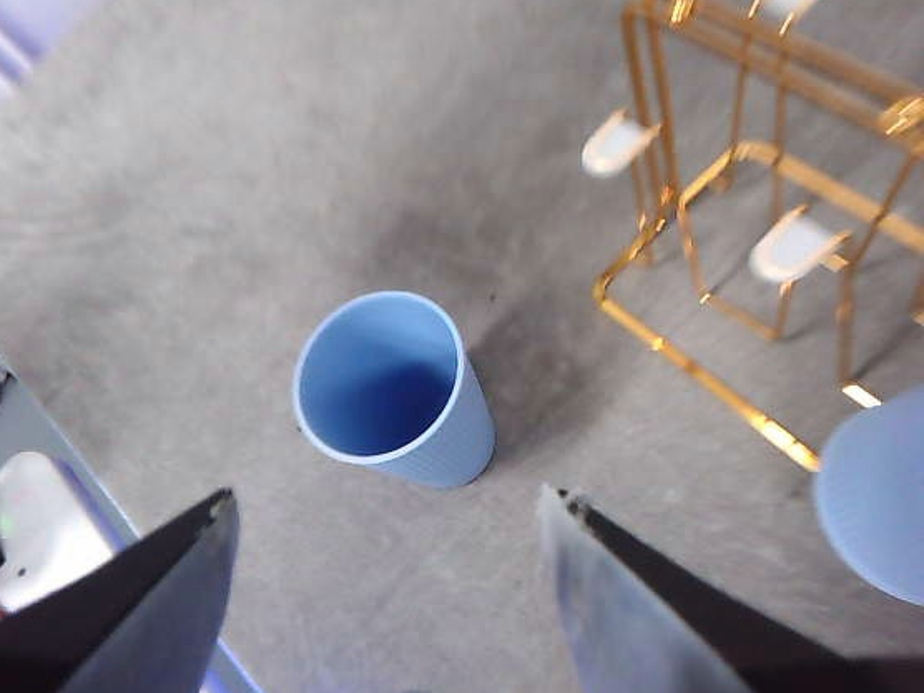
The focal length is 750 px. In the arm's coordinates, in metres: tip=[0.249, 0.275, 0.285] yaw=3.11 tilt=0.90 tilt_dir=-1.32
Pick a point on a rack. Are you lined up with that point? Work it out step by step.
Rack: at (798, 248)
Where the gripper would land if lowered vertically: (583, 666)
Offset right in the picture ≈ 0.100 m
Offset up in the picture ≈ 0.116 m
Picture right, in the arm's axes = (cos(yaw), sin(yaw)) = (cos(3.11), sin(3.11)) = (-1.000, 0.032)
Picture up, in the arm's axes = (-sin(yaw), cos(yaw)) = (-0.032, -1.000)
Move = offset right × picture right + offset up × picture up = 0.100 × (-1.000, 0.032) + 0.116 × (-0.032, -1.000) = (-0.104, -0.113) m
New position = tip + move = (0.249, 0.275) + (-0.104, -0.113) = (0.145, 0.162) m
Distance to move = √((-0.104)² + (-0.113)²) = 0.154 m
Lined up (within 0.02 m)? 0.154 ≥ 0.02, so no
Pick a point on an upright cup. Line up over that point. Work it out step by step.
Upright cup: at (389, 391)
Where the gripper would land if lowered vertically: (583, 666)
Offset right in the picture ≈ -0.087 m
Offset up in the picture ≈ 0.140 m
Picture right, in the arm's axes = (cos(yaw), sin(yaw)) = (cos(3.11), sin(3.11)) = (-1.000, 0.032)
Picture up, in the arm's axes = (-sin(yaw), cos(yaw)) = (-0.032, -1.000)
Move = offset right × picture right + offset up × picture up = -0.087 × (-1.000, 0.032) + 0.140 × (-0.032, -1.000) = (0.083, -0.143) m
New position = tip + move = (0.249, 0.275) + (0.083, -0.143) = (0.332, 0.132) m
Distance to move = √(0.083² + (-0.143)²) = 0.165 m
Lined up to begin with (within 0.02 m)? 0.165 ≥ 0.02, so no
